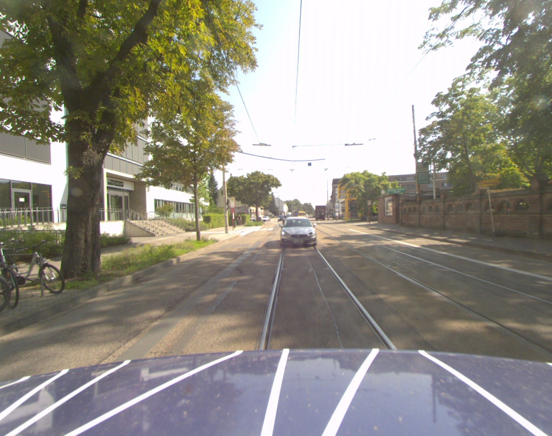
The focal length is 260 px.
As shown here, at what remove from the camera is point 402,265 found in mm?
7936

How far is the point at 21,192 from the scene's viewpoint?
58.1 ft

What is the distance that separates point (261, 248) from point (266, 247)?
0.41 meters

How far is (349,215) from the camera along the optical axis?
2076 inches

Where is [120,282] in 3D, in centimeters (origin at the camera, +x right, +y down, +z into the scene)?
(-410, 169, 715)

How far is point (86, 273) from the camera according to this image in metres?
6.71

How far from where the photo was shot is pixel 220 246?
1620 centimetres

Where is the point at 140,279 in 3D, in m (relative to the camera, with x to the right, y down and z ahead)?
(-3.86, 1.76, 7.71)

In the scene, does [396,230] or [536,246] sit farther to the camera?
[396,230]

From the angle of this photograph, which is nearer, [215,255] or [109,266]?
[109,266]

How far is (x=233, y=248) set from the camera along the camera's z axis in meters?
14.2

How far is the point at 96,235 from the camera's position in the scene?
7.00m

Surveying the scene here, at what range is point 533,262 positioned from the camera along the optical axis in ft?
27.4

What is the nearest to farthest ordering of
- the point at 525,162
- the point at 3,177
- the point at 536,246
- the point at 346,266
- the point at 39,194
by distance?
the point at 346,266 < the point at 536,246 < the point at 3,177 < the point at 39,194 < the point at 525,162

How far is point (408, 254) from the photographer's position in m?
10.2

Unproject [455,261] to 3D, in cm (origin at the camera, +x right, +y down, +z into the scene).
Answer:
(588, 143, 843)

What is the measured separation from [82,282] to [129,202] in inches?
968

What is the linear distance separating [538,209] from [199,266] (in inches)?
558

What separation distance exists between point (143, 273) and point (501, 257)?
486 inches

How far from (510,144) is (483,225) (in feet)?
82.9

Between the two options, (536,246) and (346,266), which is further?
(536,246)

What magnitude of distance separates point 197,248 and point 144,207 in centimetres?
1701

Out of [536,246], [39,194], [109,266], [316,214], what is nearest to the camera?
[109,266]
